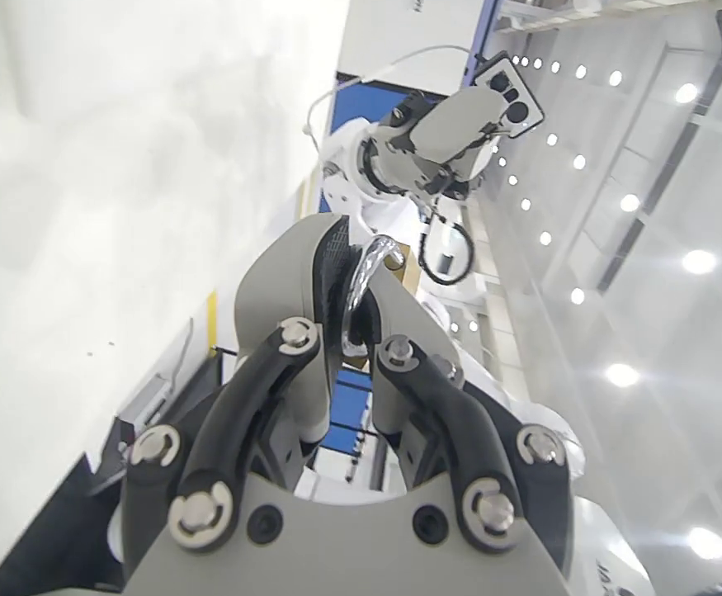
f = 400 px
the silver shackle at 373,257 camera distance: 11.5 cm
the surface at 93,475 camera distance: 83.0 cm
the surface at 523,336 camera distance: 639.1 cm
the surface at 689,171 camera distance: 423.7 cm
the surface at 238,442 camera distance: 7.5 cm
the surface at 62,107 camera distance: 16.2 cm
